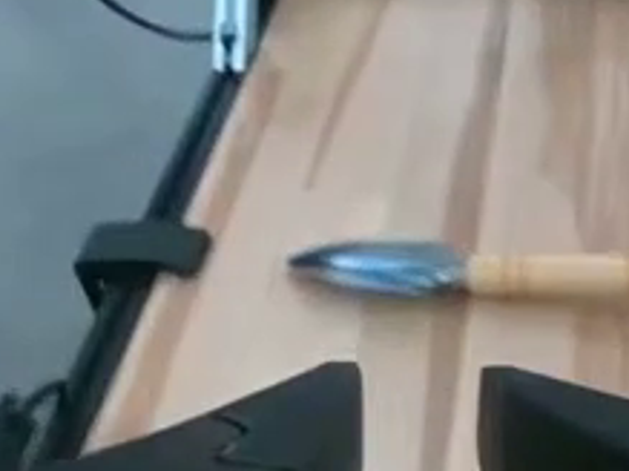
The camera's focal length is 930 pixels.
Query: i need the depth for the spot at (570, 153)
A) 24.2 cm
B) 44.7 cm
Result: B) 44.7 cm
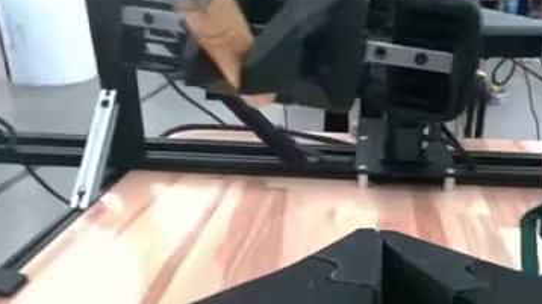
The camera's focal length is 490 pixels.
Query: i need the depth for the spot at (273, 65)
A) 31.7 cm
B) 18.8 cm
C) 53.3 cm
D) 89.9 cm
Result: B) 18.8 cm
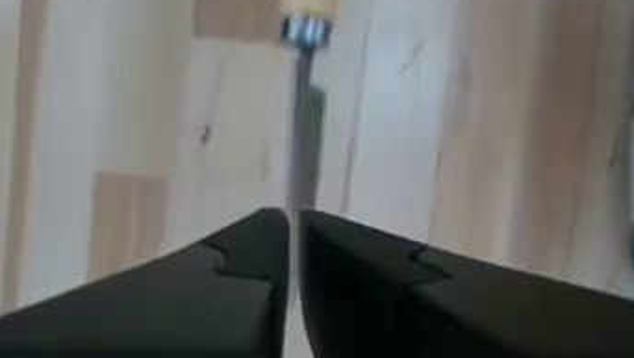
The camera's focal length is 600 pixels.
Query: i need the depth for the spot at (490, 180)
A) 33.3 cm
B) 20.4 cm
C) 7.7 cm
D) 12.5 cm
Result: A) 33.3 cm
